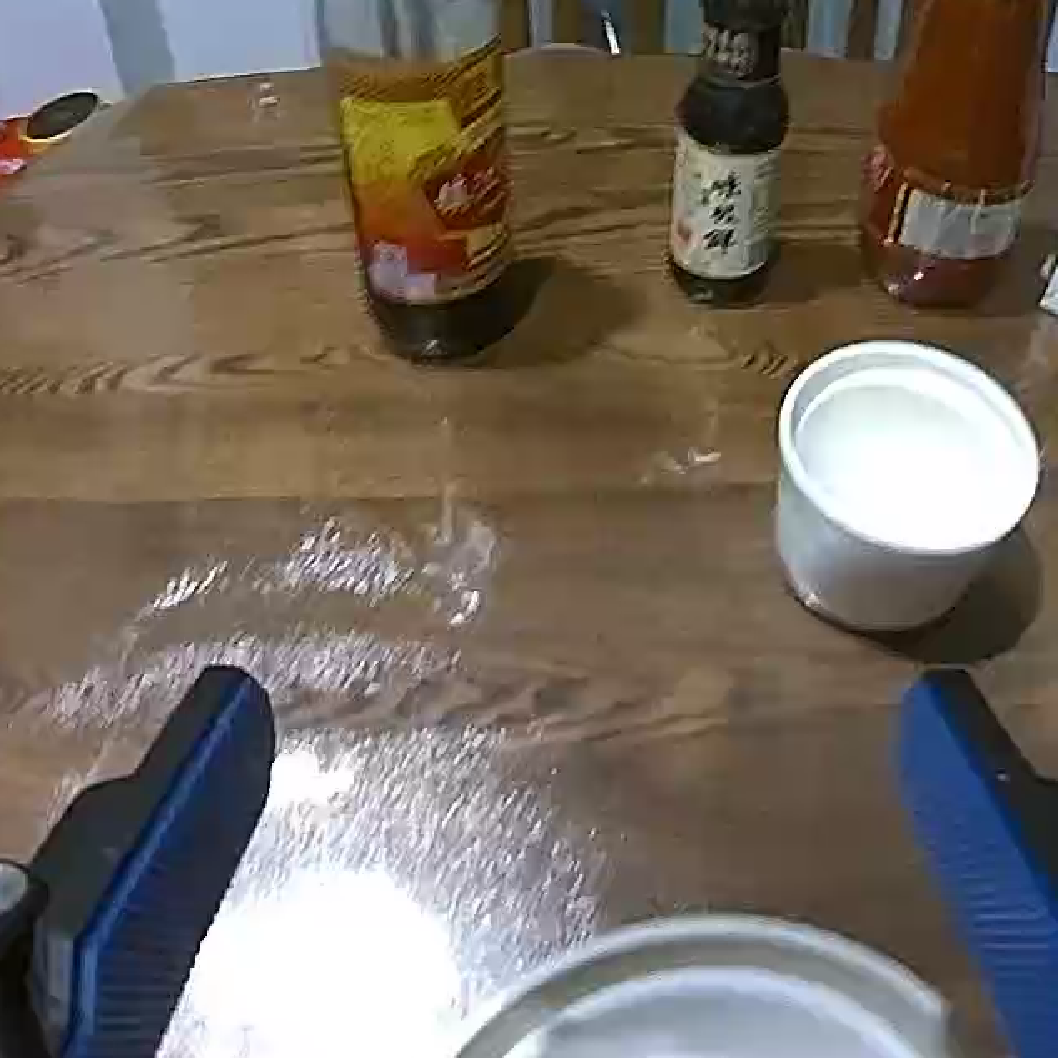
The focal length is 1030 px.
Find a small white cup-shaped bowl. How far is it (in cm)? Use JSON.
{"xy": [905, 484], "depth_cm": 32.4}
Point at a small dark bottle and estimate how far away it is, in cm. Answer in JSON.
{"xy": [730, 127], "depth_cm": 38.0}
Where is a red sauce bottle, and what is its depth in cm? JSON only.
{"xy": [960, 100], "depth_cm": 37.2}
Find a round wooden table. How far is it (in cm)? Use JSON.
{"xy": [259, 494], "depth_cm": 37.1}
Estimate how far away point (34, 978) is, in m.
0.07
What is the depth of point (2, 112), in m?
1.25
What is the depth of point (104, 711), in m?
0.31
